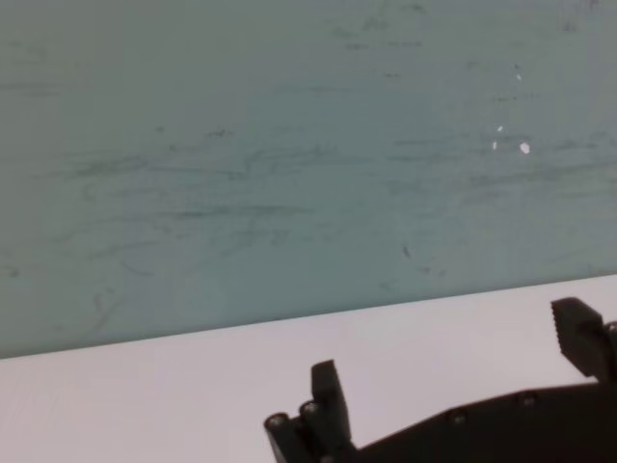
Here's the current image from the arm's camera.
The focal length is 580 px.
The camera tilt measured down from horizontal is 16 degrees.
